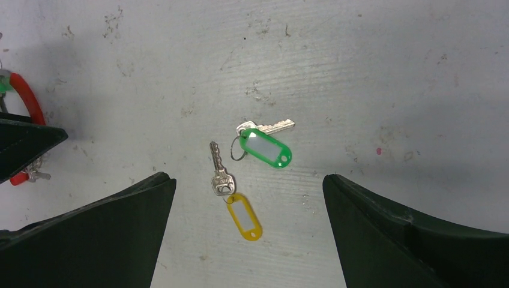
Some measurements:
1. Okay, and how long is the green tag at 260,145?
5.0 cm
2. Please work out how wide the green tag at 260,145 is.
2.2 cm
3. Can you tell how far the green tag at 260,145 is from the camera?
22.7 cm
